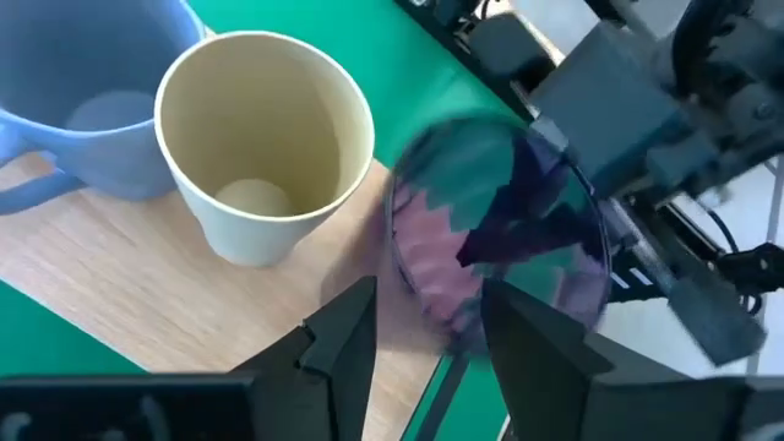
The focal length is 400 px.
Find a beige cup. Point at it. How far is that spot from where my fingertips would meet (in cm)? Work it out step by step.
Where the fingertips would meet: pixel (432, 293), depth ≈ 11.0 cm
Beige cup: pixel (265, 120), depth ≈ 20.0 cm
Forward = object depth − fingertip depth = 20.0 − 11.0 = 9.0 cm
Right of the fingertips ≈ -7.6 cm
Down from the fingertips ≈ -7.2 cm
Total distance = √(forward² + right² + down²) = √(9.0² + (-7.6)² + (-7.2)²) = 13.8 cm
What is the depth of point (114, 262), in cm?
22.3
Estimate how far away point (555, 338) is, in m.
0.070
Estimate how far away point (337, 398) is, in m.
0.063
